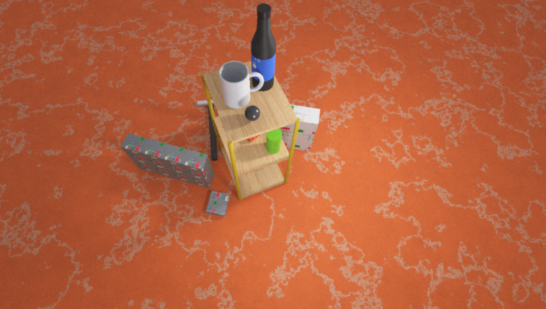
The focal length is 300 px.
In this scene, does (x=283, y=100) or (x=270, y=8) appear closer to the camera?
(x=270, y=8)

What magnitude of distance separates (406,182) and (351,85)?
0.512 metres

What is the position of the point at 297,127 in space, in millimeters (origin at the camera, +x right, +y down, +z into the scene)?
(66, -73, 797)

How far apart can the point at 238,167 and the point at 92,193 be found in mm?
600

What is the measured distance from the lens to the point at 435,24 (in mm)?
1619

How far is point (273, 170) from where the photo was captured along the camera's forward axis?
1172mm

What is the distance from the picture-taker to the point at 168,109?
1301mm

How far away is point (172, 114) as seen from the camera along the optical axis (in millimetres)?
1289

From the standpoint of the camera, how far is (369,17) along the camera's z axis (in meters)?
1.625

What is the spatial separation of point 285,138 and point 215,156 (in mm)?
285

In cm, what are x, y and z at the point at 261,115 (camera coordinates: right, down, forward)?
(-3.1, -10.1, 77.6)

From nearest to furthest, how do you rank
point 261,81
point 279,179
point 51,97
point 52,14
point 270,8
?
point 270,8 → point 261,81 → point 279,179 → point 51,97 → point 52,14

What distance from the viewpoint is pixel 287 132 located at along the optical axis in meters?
1.128

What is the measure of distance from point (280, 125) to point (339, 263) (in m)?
0.565

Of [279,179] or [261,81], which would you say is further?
[279,179]

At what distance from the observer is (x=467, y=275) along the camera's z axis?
1.032 m

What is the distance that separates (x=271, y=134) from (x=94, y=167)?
744mm

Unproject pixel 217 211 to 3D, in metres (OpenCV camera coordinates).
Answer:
(-0.200, 0.204, 1.073)

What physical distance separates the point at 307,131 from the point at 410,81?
2.216 ft

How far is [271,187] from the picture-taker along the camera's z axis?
1149 mm

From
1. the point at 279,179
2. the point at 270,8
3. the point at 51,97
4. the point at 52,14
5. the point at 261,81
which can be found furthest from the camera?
the point at 52,14

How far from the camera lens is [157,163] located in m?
1.057
